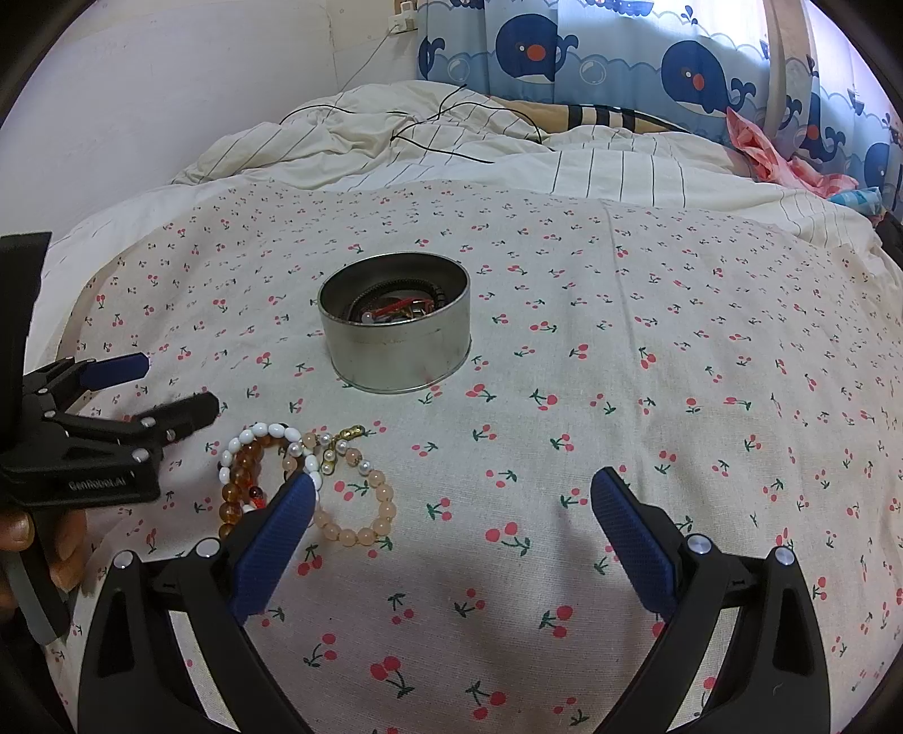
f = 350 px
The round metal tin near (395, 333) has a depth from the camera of 17.3 cm.
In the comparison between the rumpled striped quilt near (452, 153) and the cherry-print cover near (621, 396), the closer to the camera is the cherry-print cover.
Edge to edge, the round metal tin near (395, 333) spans 8.5 cm.
